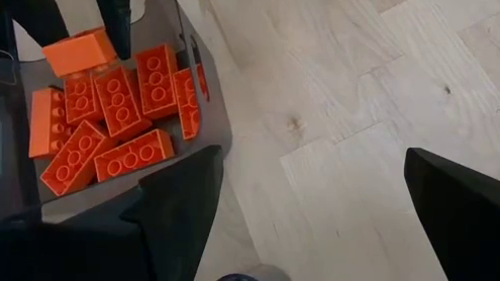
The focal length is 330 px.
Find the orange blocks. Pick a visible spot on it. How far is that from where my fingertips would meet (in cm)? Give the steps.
Where the fingertips would meet: at (320, 157), depth ≈ 10.9 cm
Orange blocks: at (114, 119), depth ≈ 29.7 cm
Forward = object depth - fingertip depth = 29.7 - 10.9 = 18.8 cm
Right of the fingertips ≈ -16.8 cm
Down from the fingertips ≈ -0.2 cm
Distance = sqrt(forward^2 + right^2 + down^2) = sqrt(18.8^2 + (-16.8)^2 + (-0.2)^2) = 25.2 cm
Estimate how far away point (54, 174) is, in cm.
28.9
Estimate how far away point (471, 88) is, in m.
0.269
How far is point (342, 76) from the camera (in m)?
0.293
